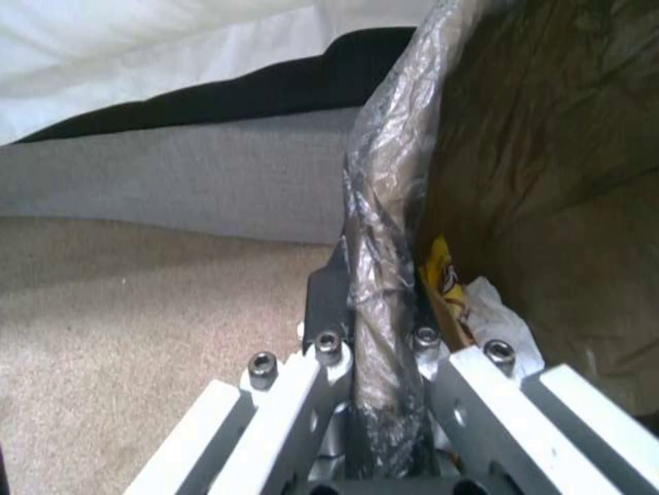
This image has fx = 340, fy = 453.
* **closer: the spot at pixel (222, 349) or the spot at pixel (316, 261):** The spot at pixel (222, 349)
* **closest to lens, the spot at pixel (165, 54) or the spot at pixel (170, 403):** The spot at pixel (165, 54)
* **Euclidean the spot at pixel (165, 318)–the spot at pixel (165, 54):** 0.314 meters
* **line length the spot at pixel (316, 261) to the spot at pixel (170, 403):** 0.271 meters
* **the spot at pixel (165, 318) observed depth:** 0.514 meters
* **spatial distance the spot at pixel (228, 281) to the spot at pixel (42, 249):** 0.324 meters
